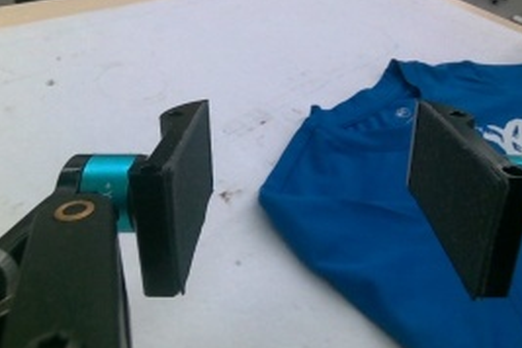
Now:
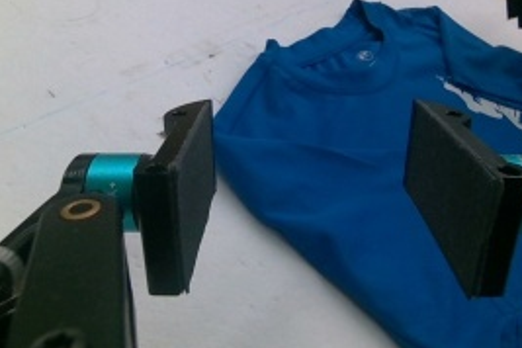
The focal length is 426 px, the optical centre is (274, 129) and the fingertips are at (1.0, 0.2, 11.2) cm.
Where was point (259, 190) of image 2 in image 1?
[308, 243]
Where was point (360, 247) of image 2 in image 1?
[402, 292]
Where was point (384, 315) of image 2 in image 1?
out of view
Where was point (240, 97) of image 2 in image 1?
[289, 158]
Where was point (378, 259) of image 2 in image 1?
[420, 304]
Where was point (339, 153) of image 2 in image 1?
[380, 206]
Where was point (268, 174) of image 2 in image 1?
[316, 229]
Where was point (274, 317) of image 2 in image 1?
out of view
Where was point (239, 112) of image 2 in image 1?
[288, 172]
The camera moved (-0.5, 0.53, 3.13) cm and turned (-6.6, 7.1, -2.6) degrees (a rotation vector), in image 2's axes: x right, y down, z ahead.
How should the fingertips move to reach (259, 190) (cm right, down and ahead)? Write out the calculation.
Match in image 1: (308, 243)
Lens distortion: small
With the camera's turn undone = (308, 243) rotated by (6.6, -7.1, 2.6) degrees = (251, 192)
Shift in x = 251 - 259 = -8 px, too small to triangulate
Depth by eye ≈ 18.9 cm
Right of the camera = (x - centre x) · depth / focal length = (259 - 274) · 18.9 / 426 = -0.7 cm
Down from the camera = (y - centre y) · depth / focal length = (190 - 129) · 18.9 / 426 = 2.7 cm
Offset = (right, down, depth) - fingertips = (-0.7, 2.7, 18.9) - (1.0, 0.2, 11.2) = (-1.7, 2.5, 7.7) cm
Between the fingers? no
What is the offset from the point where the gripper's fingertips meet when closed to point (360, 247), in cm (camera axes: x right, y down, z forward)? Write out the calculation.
Match in image 1: (402, 292)
Lens distortion: small
With the camera's turn undone = (402, 292) rotated by (6.6, -7.1, 2.6) degrees = (337, 238)
Shift in x = 337 - 360 = -23 px
Pixels from centre = 337 - 274 = 63 px
Depth = (focal length · move right - pixels from centre · move ahead) / shift = (426 · (-0.5) - 63 · 3.13) / (-23) = (-213 - 197.19) / (-23) = -410.19 / (-23) = 17.8 cm
Right of the camera = (x - centre x) · depth / focal length = (360 - 274) · 17.8 / 426 = 3.6 cm
Down from the camera = (y - centre y) · depth / focal length = (247 - 129) · 17.8 / 426 = 4.9 cm
Offset = (right, down, depth) - fingertips = (3.6, 4.9, 17.8) - (1.0, 0.2, 11.2) = (2.6, 4.7, 6.6) cm
Between the fingers? no
